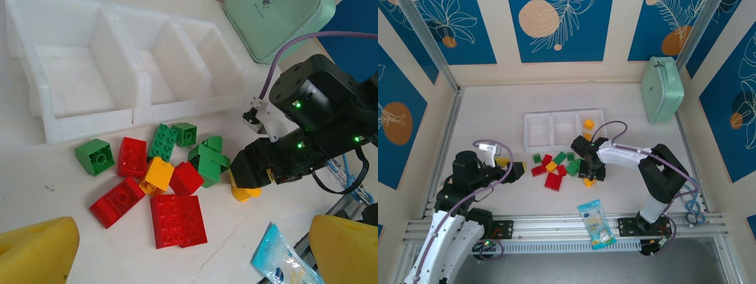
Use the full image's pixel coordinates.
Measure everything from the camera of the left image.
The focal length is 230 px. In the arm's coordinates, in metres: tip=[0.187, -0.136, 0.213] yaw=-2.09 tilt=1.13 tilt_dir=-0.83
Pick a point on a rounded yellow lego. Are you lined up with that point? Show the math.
Rounded yellow lego: pixel (243, 191)
Going straight down, the gripper lands at: (86, 268)
Gap right in the picture ~ 0.212 m
Gap up in the picture ~ 0.117 m
Picture right, in the arm's axes = (cos(yaw), sin(yaw)) = (cos(-2.09), sin(-2.09)) = (-0.496, -0.868)
Picture up, in the arm's axes = (-sin(yaw), cos(yaw)) = (0.868, -0.496)
Move = gap right * picture right + gap up * picture up = 0.212 * (-0.496, -0.868) + 0.117 * (0.868, -0.496) = (-0.004, -0.242) m
New position = tip + move = (0.187, -0.136) + (-0.004, -0.242) = (0.183, -0.378) m
Distance to move = sqrt((-0.004)**2 + (-0.242)**2) = 0.242 m
Lined up (within 0.02 m)? 0.242 >= 0.02, so no
